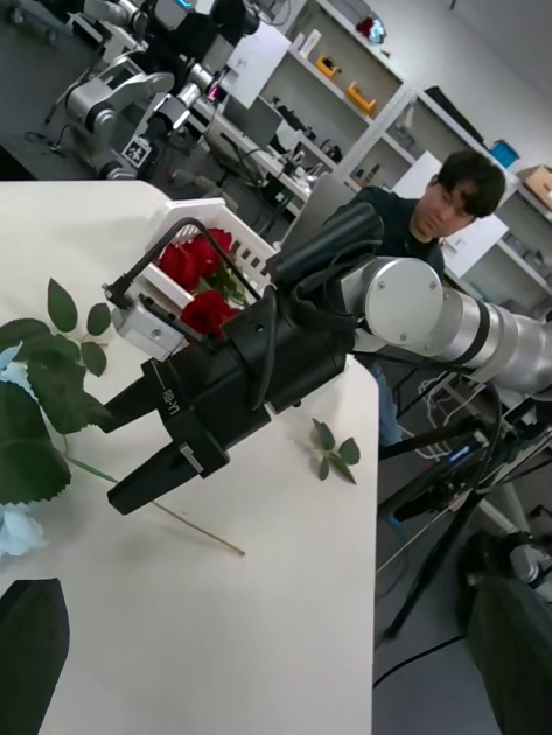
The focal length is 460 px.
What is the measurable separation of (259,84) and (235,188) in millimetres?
1873

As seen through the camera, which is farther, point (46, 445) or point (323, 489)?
point (323, 489)

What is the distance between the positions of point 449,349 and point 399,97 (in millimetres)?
5741

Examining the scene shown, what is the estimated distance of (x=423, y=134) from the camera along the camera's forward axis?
210.78 inches

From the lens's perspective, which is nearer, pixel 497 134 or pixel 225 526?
pixel 225 526

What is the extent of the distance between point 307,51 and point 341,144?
3.482 ft

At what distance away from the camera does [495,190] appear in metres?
1.165

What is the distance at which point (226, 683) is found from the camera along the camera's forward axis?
35.3 cm

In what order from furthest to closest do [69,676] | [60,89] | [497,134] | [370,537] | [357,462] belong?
[497,134], [60,89], [357,462], [370,537], [69,676]

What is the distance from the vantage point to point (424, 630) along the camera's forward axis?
181.6 cm

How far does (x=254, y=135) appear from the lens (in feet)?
9.408

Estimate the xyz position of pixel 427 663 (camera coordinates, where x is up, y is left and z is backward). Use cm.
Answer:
(-110.4, -56.4, -169.5)

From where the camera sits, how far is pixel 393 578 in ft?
6.299

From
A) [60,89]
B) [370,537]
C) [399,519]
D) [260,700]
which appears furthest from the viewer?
[60,89]

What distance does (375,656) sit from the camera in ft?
5.077

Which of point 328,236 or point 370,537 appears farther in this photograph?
point 370,537

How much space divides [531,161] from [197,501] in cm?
596.4

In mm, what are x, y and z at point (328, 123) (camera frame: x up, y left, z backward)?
(2955, -632, -5478)

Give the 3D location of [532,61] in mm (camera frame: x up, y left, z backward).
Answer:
(3071, -2566, -4531)

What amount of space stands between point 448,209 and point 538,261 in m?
5.051

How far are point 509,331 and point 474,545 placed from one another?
2.290m

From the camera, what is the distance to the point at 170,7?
1819mm

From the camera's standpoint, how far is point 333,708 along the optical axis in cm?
39.9
